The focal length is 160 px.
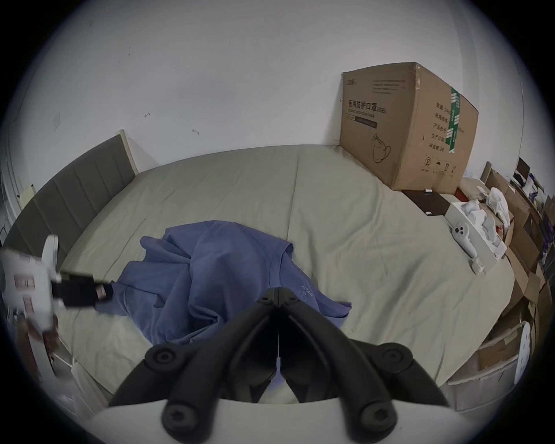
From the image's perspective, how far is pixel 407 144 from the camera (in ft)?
1.341

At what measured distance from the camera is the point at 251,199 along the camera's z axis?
0.492m

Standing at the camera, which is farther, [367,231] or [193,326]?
[367,231]

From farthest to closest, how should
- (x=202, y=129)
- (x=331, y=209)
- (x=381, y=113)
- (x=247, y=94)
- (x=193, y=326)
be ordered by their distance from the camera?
(x=202, y=129) → (x=247, y=94) → (x=381, y=113) → (x=331, y=209) → (x=193, y=326)

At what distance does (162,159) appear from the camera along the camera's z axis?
933mm

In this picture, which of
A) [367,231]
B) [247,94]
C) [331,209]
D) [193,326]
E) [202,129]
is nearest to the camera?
[193,326]

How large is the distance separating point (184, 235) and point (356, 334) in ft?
1.299

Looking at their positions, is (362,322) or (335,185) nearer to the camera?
(362,322)

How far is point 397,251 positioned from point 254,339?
38.5 cm

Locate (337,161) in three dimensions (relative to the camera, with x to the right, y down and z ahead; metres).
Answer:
(0.291, -0.295, 0.722)

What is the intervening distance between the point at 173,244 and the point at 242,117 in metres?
0.851

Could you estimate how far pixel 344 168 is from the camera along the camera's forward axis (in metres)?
0.657

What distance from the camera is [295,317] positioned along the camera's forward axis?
7.4 centimetres

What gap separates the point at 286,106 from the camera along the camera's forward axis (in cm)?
82.1

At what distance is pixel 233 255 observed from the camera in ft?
0.949

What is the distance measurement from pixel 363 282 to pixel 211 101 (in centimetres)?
110.8

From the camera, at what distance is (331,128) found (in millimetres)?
918

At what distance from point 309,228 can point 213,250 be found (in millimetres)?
222

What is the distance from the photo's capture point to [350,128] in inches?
31.07

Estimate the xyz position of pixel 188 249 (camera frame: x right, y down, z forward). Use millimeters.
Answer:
(-195, 58, 323)

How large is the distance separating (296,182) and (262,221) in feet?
0.740

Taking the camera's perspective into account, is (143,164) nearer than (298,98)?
No

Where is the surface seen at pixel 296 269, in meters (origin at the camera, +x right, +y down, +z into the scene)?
(0.035, 0.085, 0.286)
